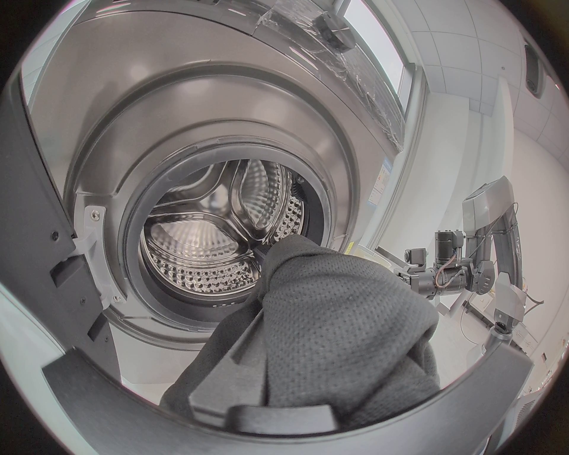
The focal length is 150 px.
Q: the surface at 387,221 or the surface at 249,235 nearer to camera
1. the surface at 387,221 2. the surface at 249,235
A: 2.
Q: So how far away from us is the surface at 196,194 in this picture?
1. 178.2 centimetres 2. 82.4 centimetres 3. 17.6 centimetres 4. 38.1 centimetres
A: 4.
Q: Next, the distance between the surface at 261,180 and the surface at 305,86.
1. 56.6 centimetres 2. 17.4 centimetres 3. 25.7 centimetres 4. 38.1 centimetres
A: 4.
